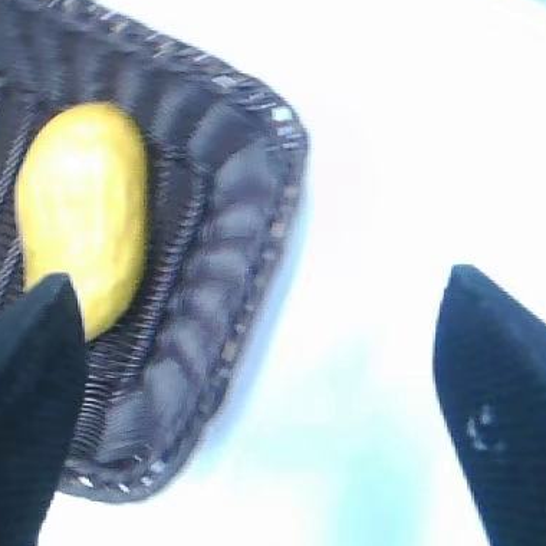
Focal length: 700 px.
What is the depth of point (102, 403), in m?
0.367
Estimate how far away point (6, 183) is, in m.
0.410
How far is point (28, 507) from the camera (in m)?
0.097
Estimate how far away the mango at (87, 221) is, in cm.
35.8
